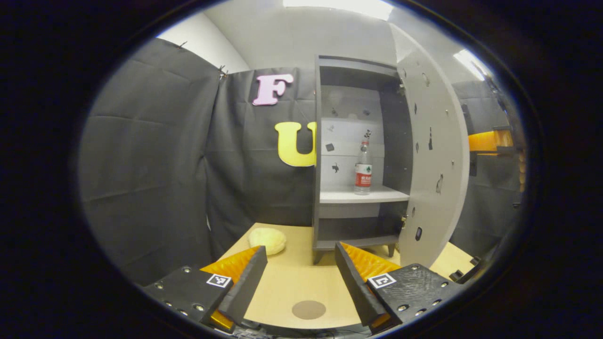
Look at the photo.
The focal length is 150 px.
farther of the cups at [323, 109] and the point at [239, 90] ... Not found
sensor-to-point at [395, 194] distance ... 0.170 m
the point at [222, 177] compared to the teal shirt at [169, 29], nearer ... Teal shirt not visible
